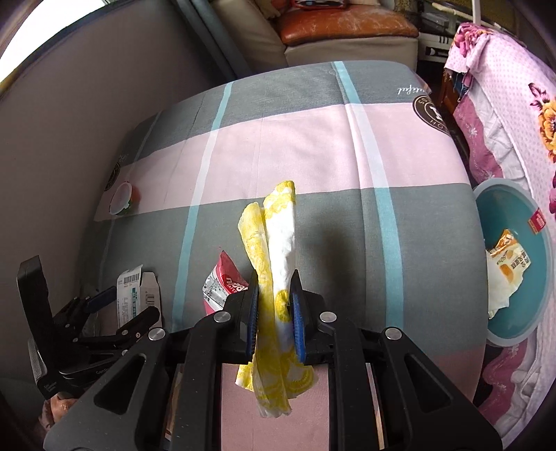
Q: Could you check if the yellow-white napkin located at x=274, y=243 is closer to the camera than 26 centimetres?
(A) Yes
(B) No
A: (A)
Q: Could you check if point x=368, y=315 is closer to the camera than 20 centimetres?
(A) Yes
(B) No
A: (A)
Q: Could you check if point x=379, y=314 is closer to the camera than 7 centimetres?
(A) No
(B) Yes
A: (A)
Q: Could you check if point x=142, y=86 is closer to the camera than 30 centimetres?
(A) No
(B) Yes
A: (A)
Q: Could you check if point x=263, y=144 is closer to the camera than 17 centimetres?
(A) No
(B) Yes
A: (A)
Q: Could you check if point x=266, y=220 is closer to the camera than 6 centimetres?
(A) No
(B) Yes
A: (A)
